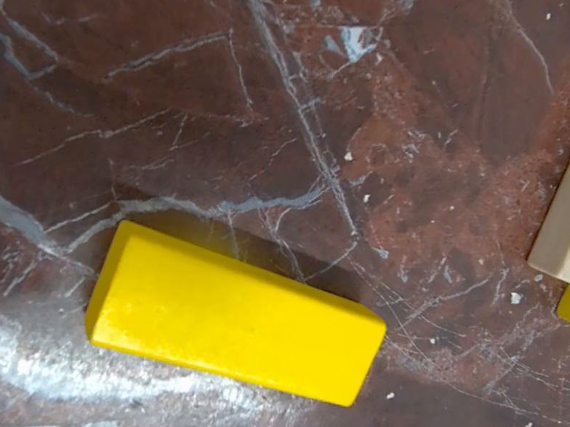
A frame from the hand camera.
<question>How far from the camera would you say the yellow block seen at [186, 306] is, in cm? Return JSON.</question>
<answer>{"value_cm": 13}</answer>
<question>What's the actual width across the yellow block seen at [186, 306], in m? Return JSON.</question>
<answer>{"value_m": 0.03}</answer>
